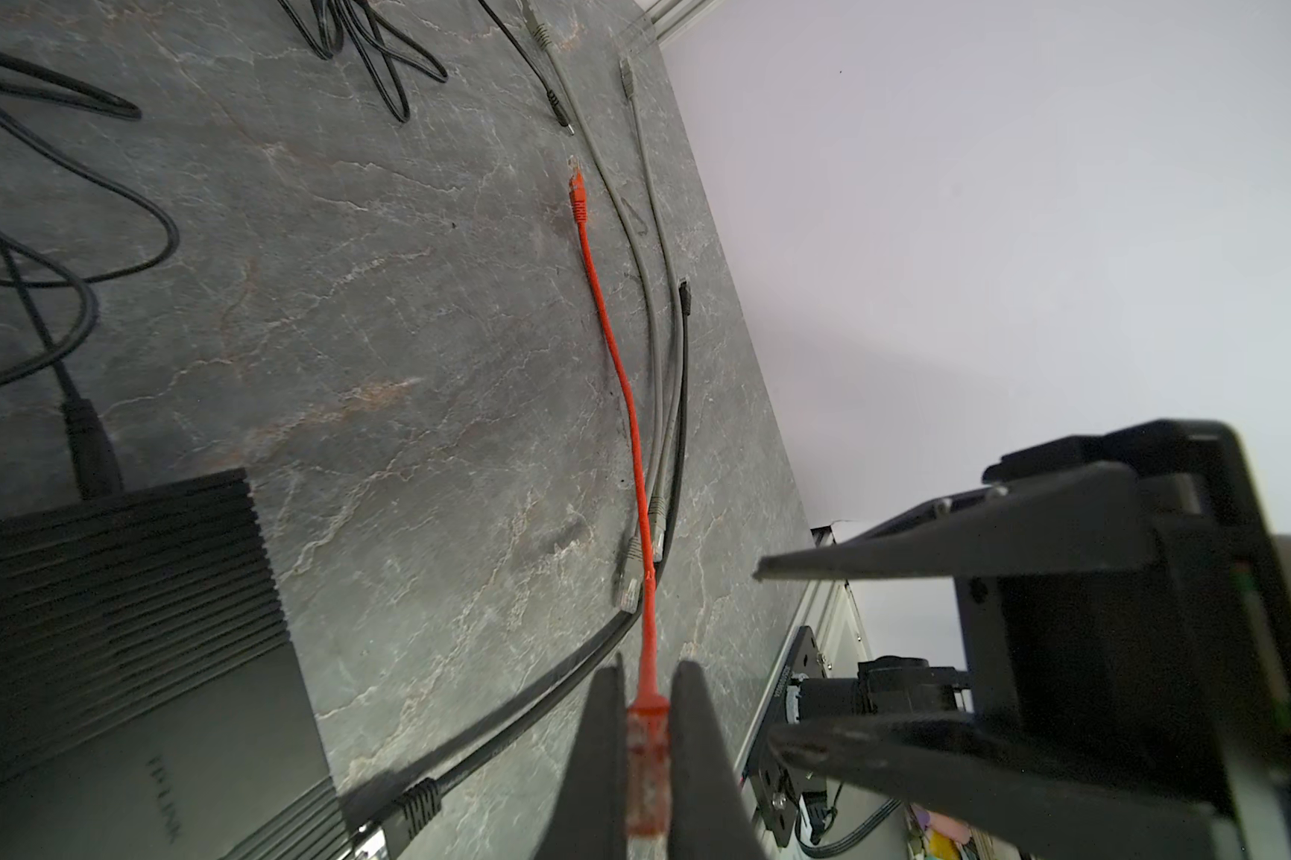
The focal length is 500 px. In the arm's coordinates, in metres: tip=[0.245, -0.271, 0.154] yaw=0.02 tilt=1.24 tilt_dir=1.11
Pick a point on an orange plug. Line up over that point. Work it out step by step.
Orange plug: pixel (645, 753)
Where the gripper would land: (324, 715)
Gap right in the image ≈ -0.005 m (measured parallel to the ground, though from here the point appears right of the landing spot)
Gap up in the image ≈ -0.008 m
Image right, in the arm's axes = (cos(yaw), sin(yaw)) = (cos(0.02), sin(0.02)) = (1.000, 0.020)
Image up, in the arm's axes = (-sin(yaw), cos(yaw)) = (-0.020, 1.000)
Move = gap right × image right + gap up × image up = -0.005 × (1.000, 0.020) + (-0.008) × (-0.020, 1.000) = (-0.005, -0.008) m
Goal = tip + move = (0.245, -0.271) + (-0.005, -0.008) = (0.240, -0.279) m
Distance to move = √((-0.005)² + (-0.008)²) = 0.009 m
Lined up before the move (within 0.02 m)? 0.009 < 0.02, so yes
